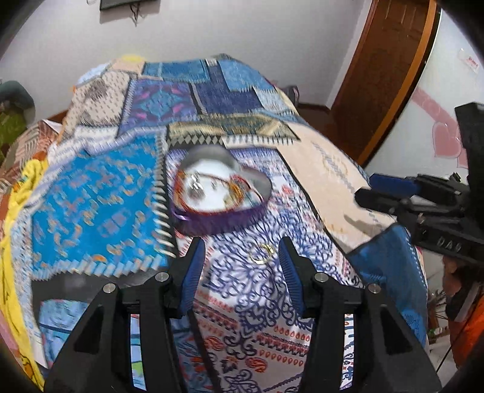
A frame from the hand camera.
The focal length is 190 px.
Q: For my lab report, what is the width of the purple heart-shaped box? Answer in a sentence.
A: The width of the purple heart-shaped box is 3.8 inches.
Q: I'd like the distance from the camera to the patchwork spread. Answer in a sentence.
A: From the lens, the patchwork spread is about 6.8 inches away.
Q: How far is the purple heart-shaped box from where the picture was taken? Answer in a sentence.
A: The purple heart-shaped box lies at roughly 6.2 inches from the camera.
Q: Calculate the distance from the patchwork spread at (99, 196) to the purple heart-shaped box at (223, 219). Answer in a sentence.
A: The distance of the patchwork spread from the purple heart-shaped box is about 6.1 inches.
